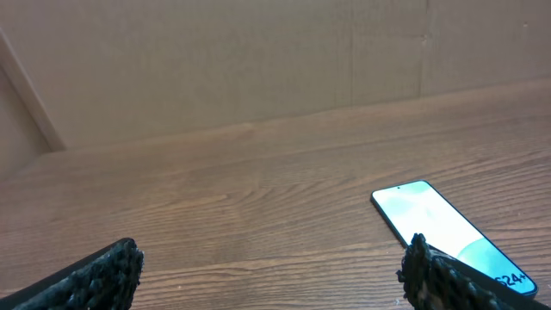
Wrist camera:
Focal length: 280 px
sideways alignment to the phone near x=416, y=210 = right by 0.160 m
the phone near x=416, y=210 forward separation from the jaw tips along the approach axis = 0.187 m
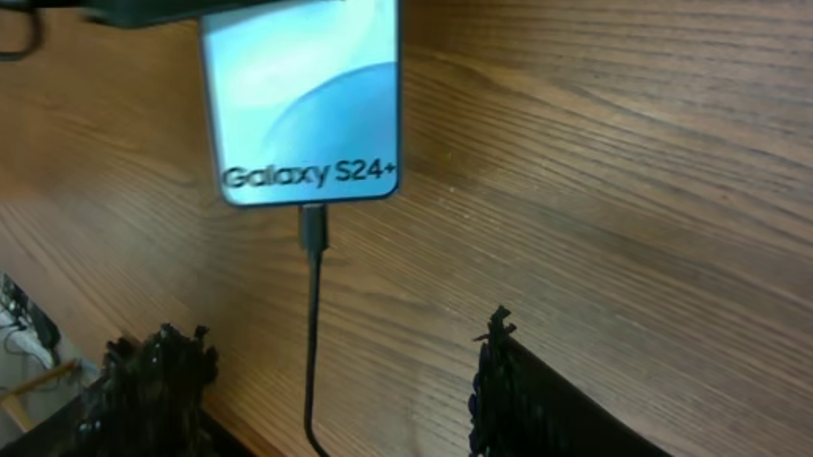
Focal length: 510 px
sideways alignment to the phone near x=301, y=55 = left by 0.017 m
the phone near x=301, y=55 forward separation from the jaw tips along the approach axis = 0.128 m
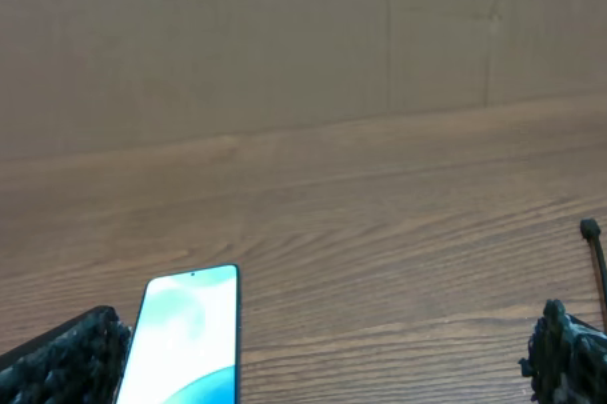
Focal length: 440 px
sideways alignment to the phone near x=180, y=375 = left by 0.098 m
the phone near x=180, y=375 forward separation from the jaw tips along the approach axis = 0.122 m
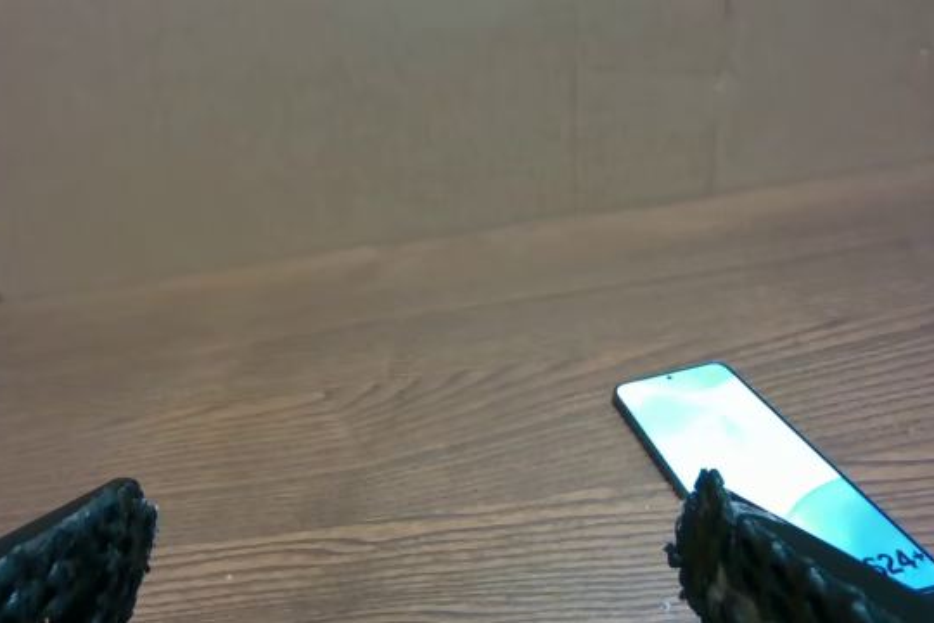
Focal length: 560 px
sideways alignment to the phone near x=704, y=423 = right by 0.160 m
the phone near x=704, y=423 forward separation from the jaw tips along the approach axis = 0.187 m
